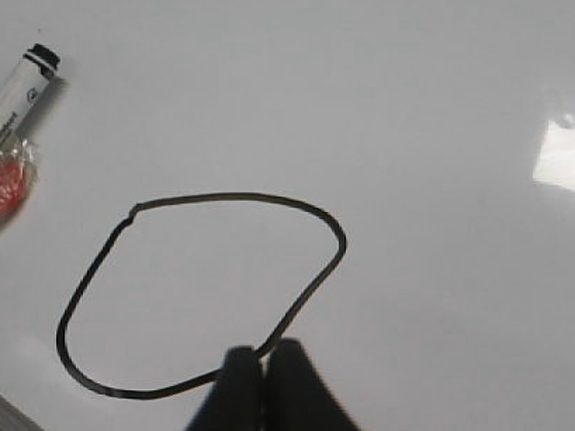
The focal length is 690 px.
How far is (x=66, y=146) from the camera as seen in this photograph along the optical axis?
308mm

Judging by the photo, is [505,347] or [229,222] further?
[229,222]

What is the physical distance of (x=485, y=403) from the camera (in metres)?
0.22

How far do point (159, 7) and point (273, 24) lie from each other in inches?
2.28

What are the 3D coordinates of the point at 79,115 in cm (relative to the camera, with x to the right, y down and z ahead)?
(-9.4, -4.5, 30.9)

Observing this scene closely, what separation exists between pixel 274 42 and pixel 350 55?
0.112 feet

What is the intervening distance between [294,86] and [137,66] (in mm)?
77

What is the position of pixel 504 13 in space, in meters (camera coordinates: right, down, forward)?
(0.079, -0.074, 0.255)

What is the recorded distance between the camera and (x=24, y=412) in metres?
0.28

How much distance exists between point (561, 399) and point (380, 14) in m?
0.15

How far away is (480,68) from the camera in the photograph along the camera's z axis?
25.3cm

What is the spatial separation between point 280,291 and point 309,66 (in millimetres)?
91

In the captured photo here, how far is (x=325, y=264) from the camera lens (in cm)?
25.4

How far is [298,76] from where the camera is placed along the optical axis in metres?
0.28

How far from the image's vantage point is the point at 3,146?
1.008ft

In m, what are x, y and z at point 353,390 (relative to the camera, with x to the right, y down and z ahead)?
(0.023, 0.061, 0.241)

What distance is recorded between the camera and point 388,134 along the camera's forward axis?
0.846 feet

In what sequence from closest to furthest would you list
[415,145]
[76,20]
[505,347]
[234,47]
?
1. [505,347]
2. [415,145]
3. [234,47]
4. [76,20]

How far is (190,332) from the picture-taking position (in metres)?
0.27

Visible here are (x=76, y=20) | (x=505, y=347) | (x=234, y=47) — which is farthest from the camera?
(x=76, y=20)

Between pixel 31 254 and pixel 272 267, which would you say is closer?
pixel 272 267

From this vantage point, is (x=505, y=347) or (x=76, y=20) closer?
(x=505, y=347)

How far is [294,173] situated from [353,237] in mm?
36
